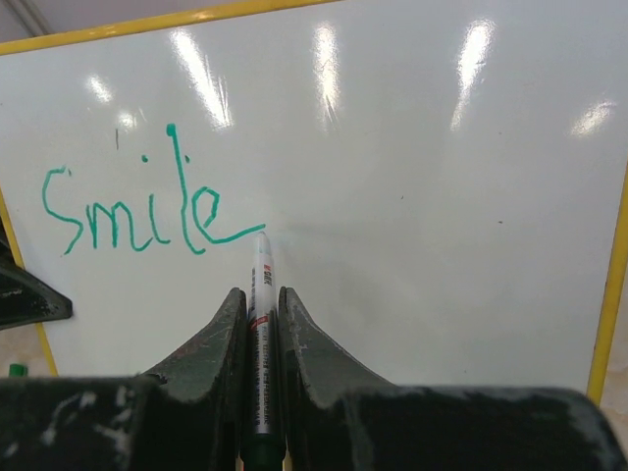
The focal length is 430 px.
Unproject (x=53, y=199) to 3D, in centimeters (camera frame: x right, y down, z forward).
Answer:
(-16.5, -2.3, 25.4)

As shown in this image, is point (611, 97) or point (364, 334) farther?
point (364, 334)

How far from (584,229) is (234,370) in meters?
0.178

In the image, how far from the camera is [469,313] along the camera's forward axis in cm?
22.6

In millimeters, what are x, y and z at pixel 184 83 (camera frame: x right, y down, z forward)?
(-66, -77, 211)

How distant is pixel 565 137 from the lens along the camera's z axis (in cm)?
18.6

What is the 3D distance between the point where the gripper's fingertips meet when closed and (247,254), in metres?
0.094

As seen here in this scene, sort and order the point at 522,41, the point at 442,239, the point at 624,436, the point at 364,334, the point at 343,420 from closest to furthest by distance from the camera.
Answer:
1. the point at 343,420
2. the point at 522,41
3. the point at 442,239
4. the point at 364,334
5. the point at 624,436

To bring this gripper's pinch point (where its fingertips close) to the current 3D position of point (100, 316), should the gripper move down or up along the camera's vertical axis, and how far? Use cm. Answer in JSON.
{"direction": "down", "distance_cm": 3.4}

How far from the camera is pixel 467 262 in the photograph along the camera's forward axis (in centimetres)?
21.5

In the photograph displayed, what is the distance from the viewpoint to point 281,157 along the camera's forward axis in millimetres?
214

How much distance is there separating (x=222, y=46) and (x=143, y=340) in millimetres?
194

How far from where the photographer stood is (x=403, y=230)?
0.705ft

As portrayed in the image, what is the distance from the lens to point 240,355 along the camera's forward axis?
101mm

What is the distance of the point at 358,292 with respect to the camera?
0.234 m

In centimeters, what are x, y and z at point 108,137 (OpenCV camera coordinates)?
(-11.6, -5.5, 23.0)

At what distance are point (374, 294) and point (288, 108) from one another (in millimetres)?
107

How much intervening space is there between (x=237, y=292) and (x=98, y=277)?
173 mm

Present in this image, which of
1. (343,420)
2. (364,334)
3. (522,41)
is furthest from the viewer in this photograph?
(364,334)

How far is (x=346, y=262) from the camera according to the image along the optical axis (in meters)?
0.229

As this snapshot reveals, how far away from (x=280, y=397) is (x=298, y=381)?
0.027m

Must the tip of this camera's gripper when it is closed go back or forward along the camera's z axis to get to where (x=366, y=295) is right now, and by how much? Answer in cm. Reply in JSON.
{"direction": "forward", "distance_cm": 8.6}

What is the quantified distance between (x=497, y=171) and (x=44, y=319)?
0.294 meters

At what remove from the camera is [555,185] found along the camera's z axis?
0.193 metres

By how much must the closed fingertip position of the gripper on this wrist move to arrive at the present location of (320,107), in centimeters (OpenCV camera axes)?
(1.9, -8.2, 5.4)
